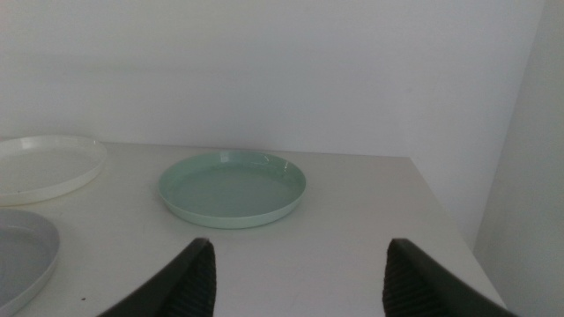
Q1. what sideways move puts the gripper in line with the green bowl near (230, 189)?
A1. It's 7.4 cm to the left.

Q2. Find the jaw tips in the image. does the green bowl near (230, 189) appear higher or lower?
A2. The green bowl near (230, 189) is higher in the image.

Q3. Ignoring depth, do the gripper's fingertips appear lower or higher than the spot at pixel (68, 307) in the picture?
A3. The gripper's fingertips are higher in the picture.

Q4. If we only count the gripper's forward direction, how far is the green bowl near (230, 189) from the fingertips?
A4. 38.1 cm or so.

